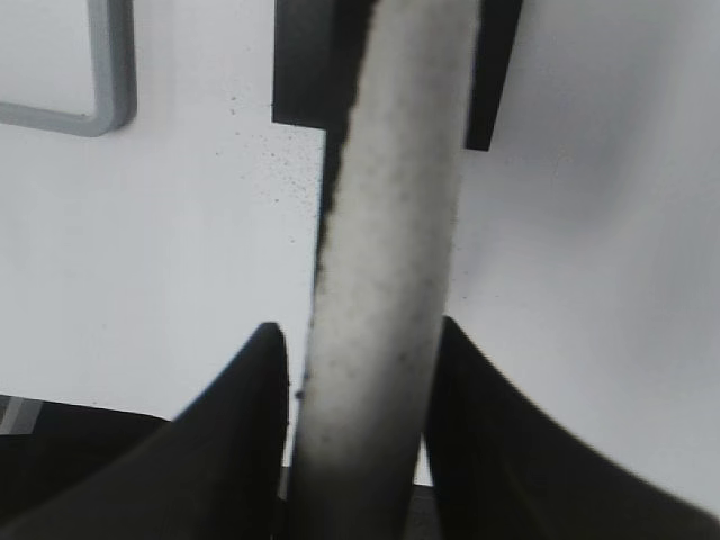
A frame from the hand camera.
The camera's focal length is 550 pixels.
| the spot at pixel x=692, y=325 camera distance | 24.2cm |
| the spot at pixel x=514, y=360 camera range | 25.6cm |
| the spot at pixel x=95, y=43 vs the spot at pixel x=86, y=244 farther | the spot at pixel x=86, y=244 |
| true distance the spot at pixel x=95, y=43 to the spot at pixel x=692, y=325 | 26.1cm |
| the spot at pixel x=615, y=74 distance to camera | 19.2cm |
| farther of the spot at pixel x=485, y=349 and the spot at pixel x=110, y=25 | the spot at pixel x=485, y=349 |
